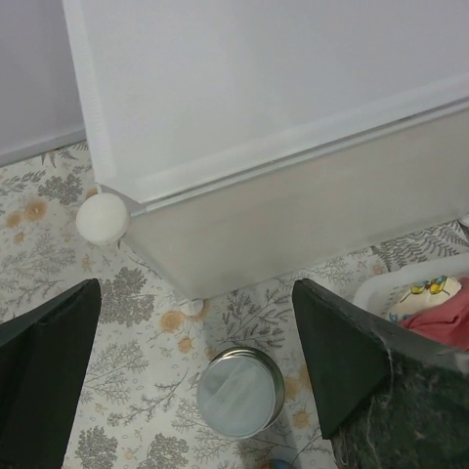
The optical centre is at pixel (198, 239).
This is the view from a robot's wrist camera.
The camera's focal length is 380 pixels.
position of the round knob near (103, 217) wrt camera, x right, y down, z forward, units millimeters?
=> -63, -14, 253
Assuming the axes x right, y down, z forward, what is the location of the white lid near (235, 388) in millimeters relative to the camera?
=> 32, 130, 332
